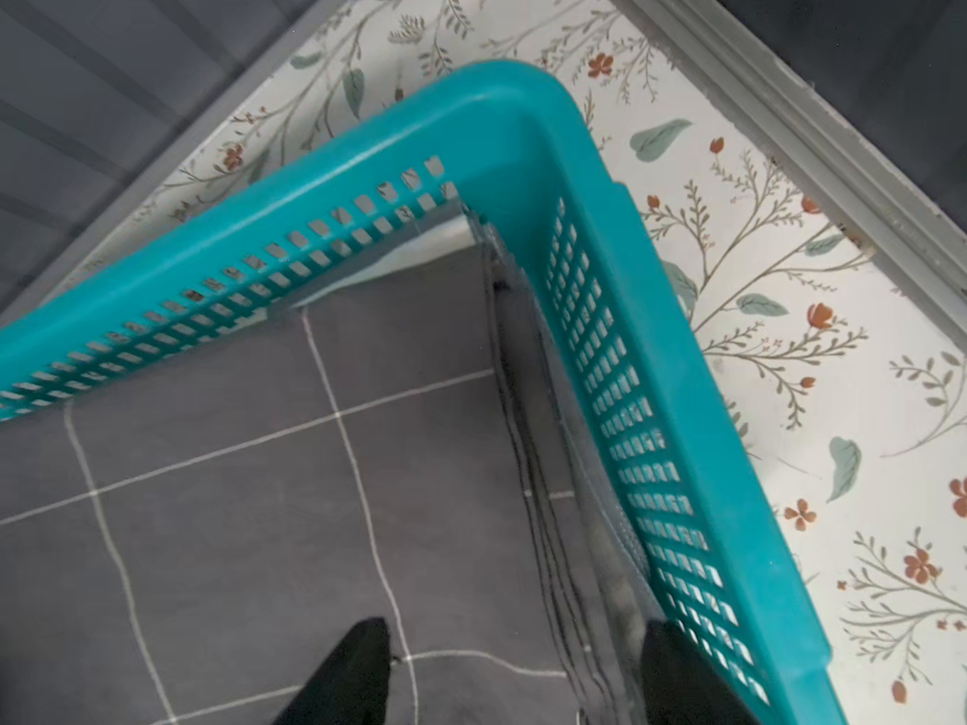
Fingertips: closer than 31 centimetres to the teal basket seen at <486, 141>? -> Yes.
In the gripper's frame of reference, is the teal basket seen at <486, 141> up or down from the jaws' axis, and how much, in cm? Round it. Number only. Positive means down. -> -8
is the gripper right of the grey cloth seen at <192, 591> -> Yes.
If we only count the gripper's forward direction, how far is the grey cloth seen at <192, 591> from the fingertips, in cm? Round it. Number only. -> 6
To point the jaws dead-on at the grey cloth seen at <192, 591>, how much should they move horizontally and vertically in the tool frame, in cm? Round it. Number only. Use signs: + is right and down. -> (-12, 6)
